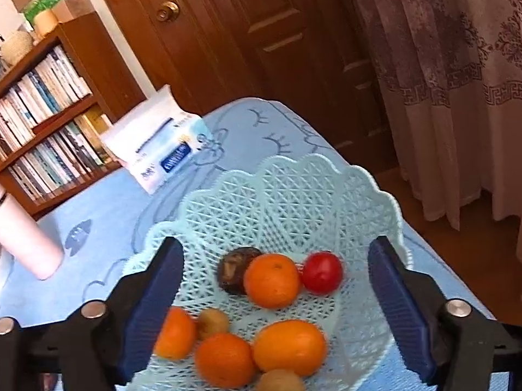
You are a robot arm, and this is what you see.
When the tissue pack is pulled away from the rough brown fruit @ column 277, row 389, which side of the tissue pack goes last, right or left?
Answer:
Right.
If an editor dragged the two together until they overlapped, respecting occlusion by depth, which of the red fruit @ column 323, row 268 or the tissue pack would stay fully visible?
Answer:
The red fruit.
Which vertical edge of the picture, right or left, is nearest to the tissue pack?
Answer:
Left.
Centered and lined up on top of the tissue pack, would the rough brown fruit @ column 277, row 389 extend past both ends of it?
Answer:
No.
